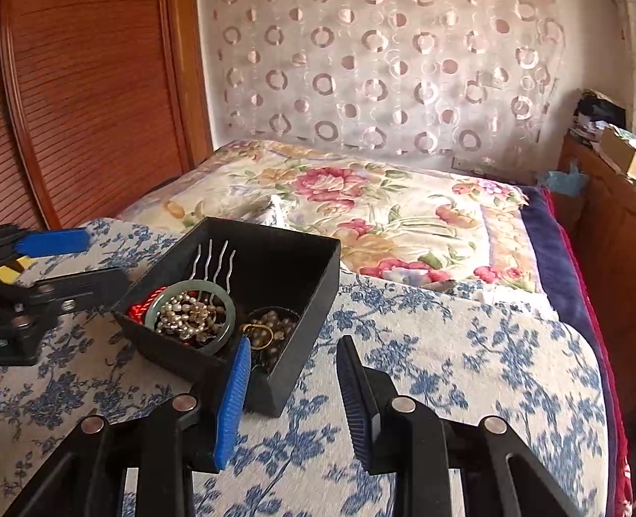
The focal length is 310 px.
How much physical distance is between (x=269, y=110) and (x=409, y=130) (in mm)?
952

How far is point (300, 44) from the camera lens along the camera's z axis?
163.4 cm

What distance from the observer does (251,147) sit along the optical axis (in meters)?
1.308

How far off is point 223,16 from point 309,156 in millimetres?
1389

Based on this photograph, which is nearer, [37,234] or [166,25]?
[37,234]

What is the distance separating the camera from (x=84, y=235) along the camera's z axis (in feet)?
0.589

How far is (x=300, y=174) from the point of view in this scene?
1.193 meters

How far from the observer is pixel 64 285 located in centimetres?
11.0

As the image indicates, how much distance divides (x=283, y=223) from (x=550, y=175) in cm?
138.8

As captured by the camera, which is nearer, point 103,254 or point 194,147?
point 103,254

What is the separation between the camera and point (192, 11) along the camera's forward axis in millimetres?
1511

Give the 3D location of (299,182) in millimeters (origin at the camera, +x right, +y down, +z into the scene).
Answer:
(-67, -284, 1136)

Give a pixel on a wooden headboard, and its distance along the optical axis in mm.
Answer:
(83, 79), 650 mm

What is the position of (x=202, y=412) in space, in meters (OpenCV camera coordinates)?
(-0.029, 0.039, 0.068)

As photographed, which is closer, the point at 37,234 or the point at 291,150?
the point at 37,234

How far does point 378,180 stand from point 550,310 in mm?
756

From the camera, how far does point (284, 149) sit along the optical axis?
4.337 feet

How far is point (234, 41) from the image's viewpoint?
1.701m
